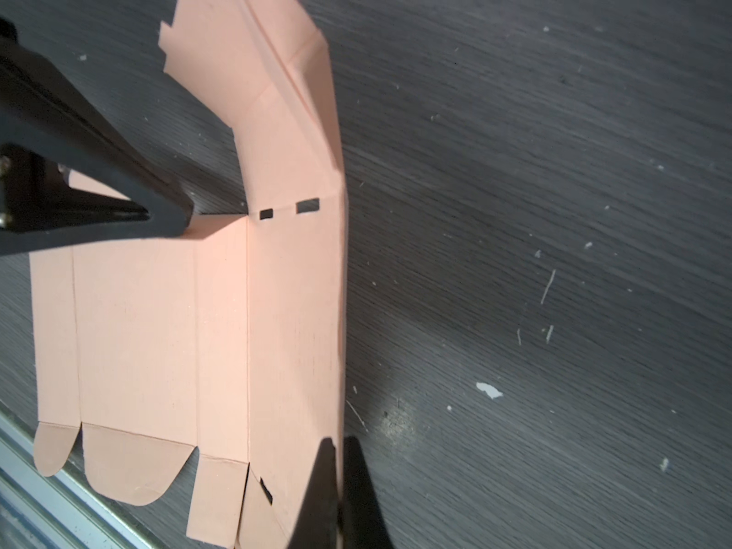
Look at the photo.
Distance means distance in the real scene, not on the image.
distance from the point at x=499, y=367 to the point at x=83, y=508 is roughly 31.3 cm
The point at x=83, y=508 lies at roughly 21.4 cm from the camera.
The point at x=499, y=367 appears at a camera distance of 16.5 cm.
